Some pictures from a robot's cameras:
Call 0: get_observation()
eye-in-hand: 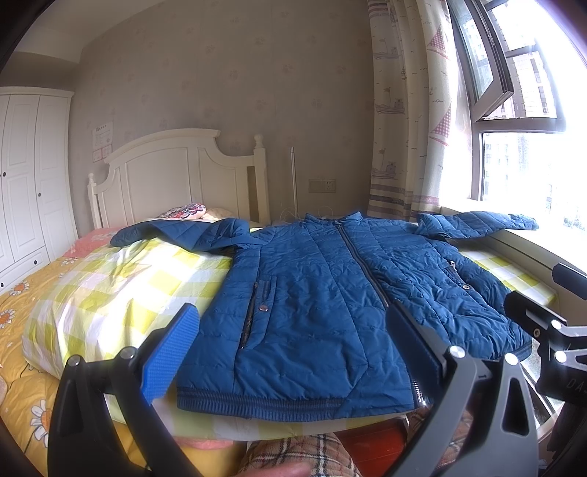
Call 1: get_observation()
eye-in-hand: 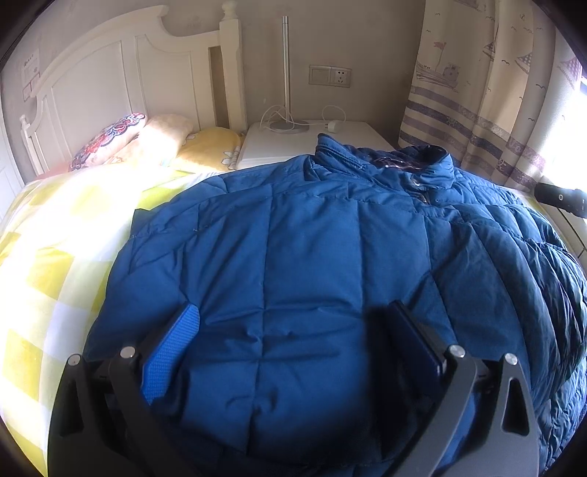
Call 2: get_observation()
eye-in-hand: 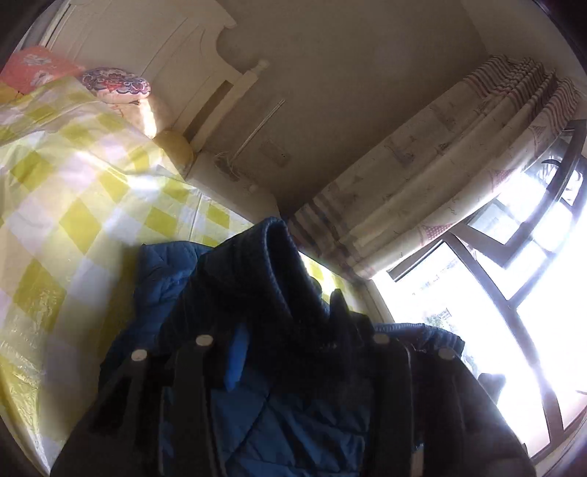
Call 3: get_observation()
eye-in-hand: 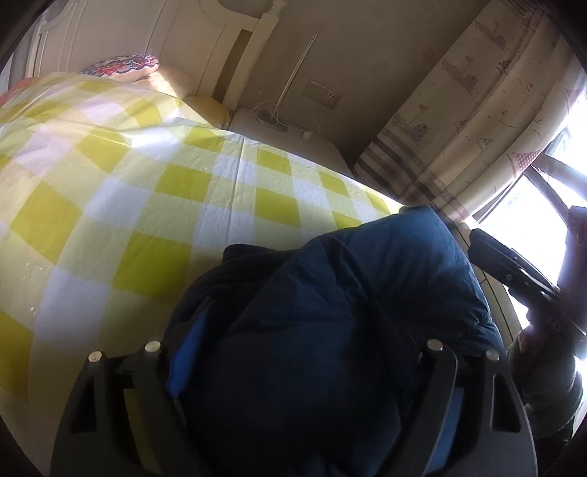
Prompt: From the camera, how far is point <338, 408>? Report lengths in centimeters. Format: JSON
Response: {"estimate_cm": 7.4}

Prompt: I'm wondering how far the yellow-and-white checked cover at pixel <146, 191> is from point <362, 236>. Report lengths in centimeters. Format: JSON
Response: {"estimate_cm": 20.1}

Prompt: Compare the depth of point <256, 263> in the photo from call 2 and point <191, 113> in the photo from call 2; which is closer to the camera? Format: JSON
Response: {"estimate": "point <256, 263> in the photo from call 2"}

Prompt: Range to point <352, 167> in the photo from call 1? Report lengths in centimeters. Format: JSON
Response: {"estimate_cm": 22.8}

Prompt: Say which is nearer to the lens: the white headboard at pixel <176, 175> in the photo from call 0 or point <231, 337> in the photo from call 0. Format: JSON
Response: {"estimate": "point <231, 337> in the photo from call 0"}

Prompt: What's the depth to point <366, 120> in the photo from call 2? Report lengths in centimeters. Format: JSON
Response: {"estimate_cm": 108.1}

